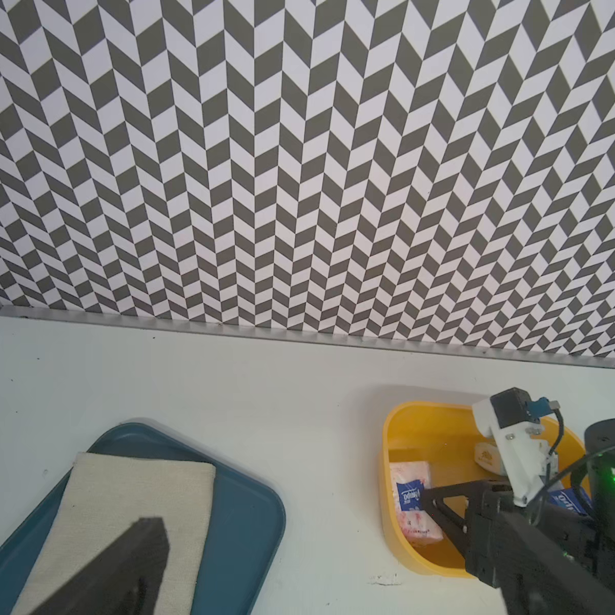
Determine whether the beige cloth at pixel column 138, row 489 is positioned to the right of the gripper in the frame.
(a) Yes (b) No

(b) No

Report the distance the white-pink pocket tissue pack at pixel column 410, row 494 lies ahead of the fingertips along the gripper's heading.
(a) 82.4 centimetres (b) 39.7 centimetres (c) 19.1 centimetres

(c) 19.1 centimetres

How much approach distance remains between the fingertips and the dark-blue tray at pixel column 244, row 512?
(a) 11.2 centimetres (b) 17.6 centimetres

(b) 17.6 centimetres

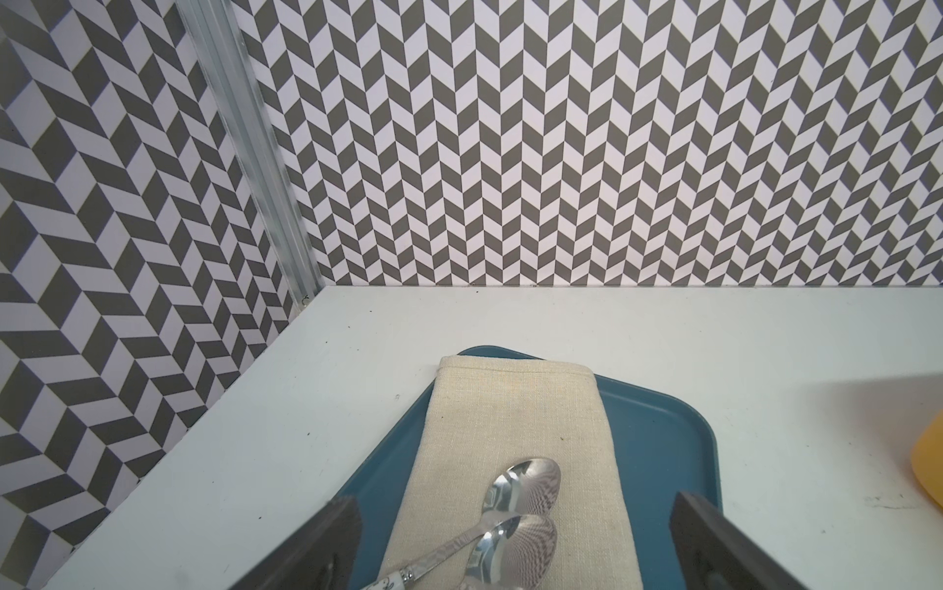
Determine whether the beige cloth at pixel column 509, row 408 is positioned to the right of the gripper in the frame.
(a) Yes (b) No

(a) Yes

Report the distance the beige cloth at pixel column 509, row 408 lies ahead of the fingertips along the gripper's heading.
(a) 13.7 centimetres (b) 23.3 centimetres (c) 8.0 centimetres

(a) 13.7 centimetres

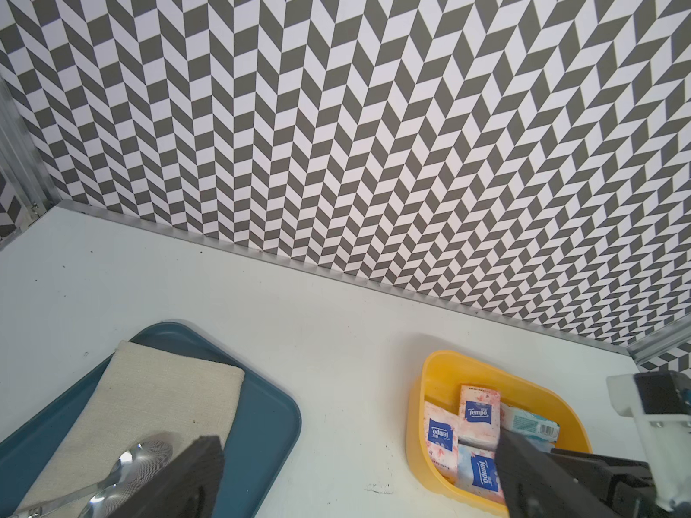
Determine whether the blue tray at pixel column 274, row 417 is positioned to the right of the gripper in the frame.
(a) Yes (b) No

(b) No

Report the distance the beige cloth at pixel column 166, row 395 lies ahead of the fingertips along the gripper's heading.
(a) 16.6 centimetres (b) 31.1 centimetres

(a) 16.6 centimetres

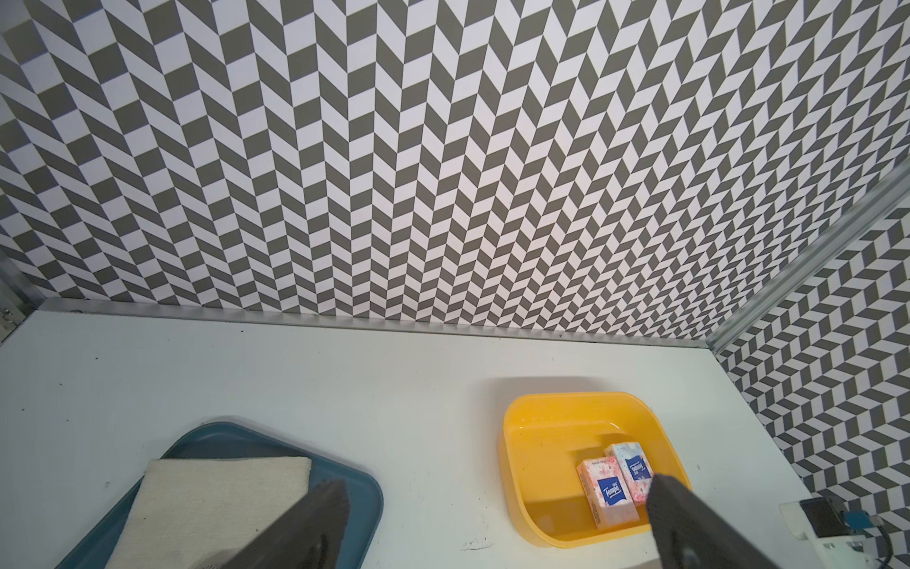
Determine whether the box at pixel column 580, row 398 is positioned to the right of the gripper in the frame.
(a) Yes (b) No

(a) Yes

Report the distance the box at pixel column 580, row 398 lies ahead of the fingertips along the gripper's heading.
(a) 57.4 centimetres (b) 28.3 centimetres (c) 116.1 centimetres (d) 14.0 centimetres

(b) 28.3 centimetres

